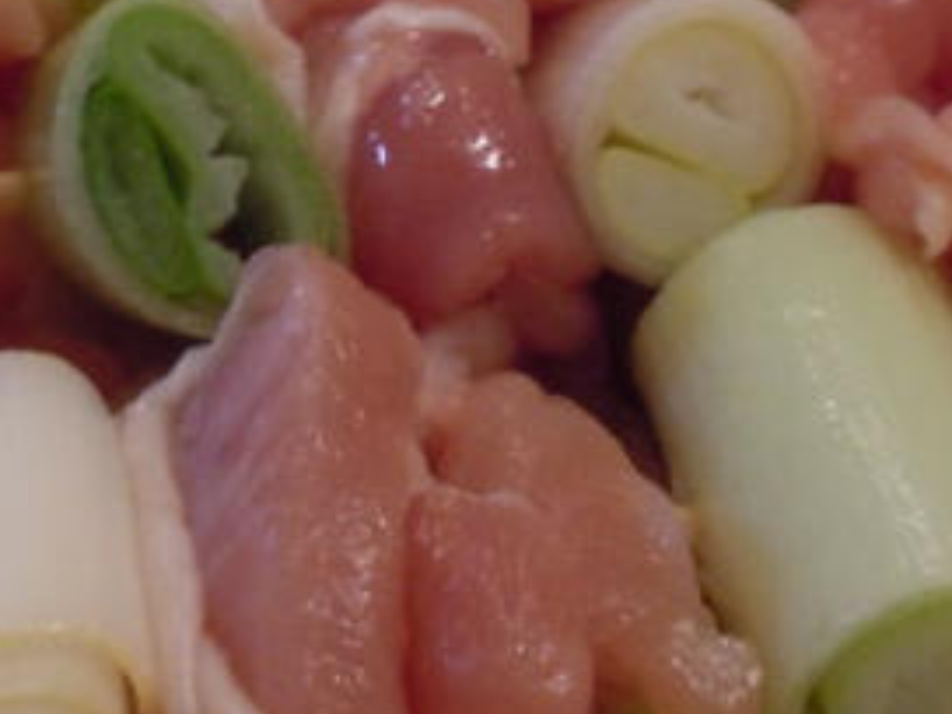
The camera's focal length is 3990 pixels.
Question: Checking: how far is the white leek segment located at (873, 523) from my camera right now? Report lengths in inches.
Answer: Estimated at 9.4 inches.

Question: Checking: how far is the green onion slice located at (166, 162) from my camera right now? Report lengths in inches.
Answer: Estimated at 10.2 inches.

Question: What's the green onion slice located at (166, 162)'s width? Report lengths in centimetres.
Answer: 2.0 centimetres or so.

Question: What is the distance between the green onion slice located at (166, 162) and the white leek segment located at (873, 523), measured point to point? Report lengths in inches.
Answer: They're about 2.1 inches apart.

